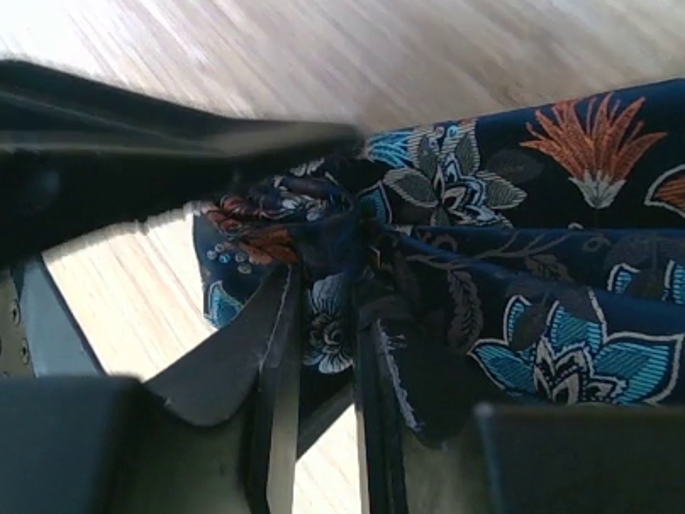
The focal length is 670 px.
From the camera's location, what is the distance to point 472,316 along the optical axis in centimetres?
11.6

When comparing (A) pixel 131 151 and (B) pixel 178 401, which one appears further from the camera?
(A) pixel 131 151

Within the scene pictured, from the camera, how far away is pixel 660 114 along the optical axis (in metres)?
0.092

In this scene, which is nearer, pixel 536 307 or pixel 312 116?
pixel 536 307

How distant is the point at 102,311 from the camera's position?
0.331 m

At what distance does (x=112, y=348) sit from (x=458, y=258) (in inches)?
10.16

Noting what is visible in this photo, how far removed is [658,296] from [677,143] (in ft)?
0.072

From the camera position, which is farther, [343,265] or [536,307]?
[343,265]

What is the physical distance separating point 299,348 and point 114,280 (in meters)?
0.211

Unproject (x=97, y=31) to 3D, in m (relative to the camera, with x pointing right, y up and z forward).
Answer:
(-0.092, 0.084, 0.241)

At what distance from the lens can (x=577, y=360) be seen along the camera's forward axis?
10.2 cm

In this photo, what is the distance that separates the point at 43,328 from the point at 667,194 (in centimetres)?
39.8

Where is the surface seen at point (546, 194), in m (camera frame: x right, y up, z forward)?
(0.033, 0.010, 0.108)

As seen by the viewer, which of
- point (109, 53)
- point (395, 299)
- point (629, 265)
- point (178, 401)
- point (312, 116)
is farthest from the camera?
point (109, 53)

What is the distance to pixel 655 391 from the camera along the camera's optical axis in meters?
0.095

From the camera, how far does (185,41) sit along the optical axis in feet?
0.644

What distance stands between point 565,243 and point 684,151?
0.89 inches

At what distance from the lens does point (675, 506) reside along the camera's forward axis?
0.106 ft

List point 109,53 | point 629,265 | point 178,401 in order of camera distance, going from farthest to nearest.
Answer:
point 109,53 > point 629,265 > point 178,401

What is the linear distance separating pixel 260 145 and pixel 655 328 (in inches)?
2.91

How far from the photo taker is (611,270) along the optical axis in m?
0.101

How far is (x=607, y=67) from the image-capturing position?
103mm

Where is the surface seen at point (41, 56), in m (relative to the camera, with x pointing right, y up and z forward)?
(-0.137, 0.091, 0.294)
